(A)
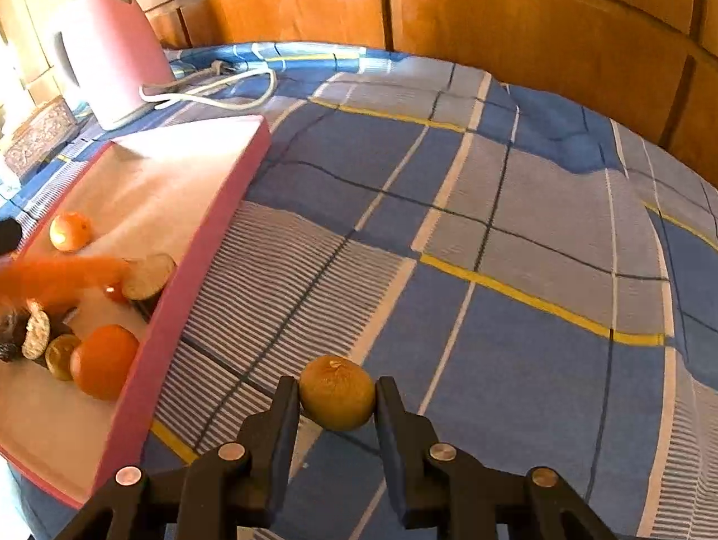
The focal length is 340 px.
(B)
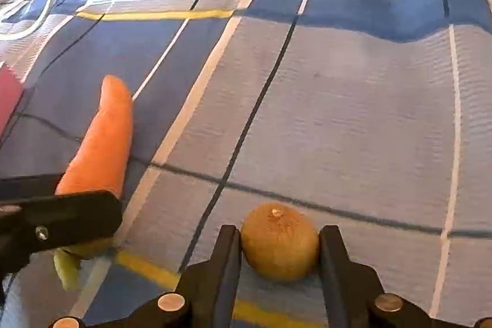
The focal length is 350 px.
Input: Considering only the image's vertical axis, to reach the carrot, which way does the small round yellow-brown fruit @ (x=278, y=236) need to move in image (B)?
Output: up
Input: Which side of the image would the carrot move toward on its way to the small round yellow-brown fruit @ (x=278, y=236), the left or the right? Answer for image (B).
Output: right
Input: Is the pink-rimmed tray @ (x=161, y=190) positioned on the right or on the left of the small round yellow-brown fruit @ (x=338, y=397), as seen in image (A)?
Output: left
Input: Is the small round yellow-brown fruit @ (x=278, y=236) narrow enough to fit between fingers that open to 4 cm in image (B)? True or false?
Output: true
